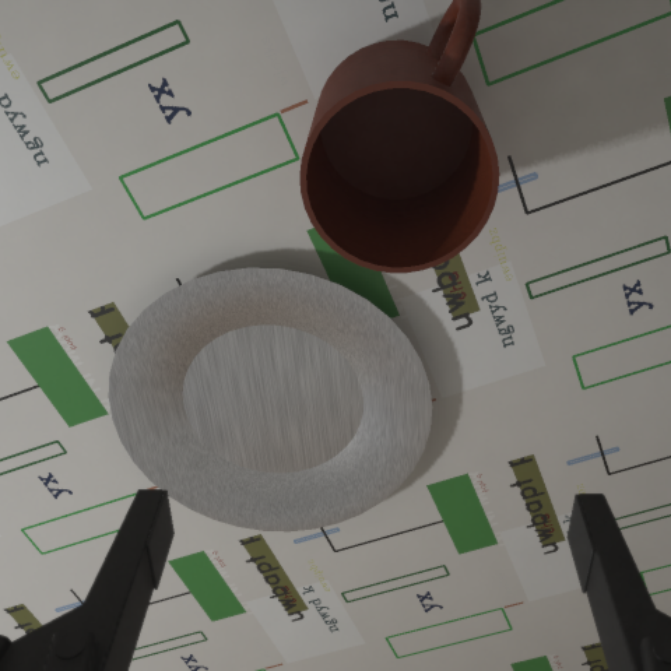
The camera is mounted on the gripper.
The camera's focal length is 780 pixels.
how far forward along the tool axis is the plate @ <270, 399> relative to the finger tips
Approx. 31.0 centimeters

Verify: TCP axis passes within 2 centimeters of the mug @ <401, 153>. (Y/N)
N

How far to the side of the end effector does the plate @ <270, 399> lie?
Left by 7.1 centimeters

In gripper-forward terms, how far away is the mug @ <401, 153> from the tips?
Approx. 31.2 centimeters

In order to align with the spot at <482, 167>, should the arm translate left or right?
Right

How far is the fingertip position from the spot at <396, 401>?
Approx. 35.8 centimeters

